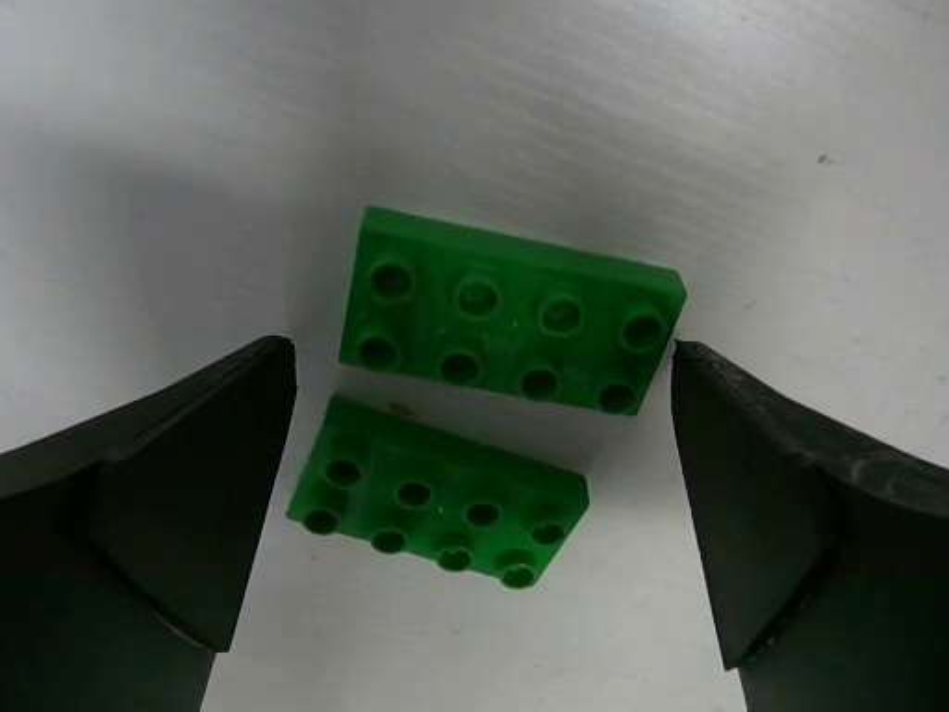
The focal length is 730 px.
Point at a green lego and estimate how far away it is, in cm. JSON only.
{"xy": [401, 484], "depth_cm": 15.7}
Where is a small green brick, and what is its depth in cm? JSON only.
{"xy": [455, 305], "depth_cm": 13.7}
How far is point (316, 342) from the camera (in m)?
0.156
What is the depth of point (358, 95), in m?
0.130
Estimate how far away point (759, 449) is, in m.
0.097
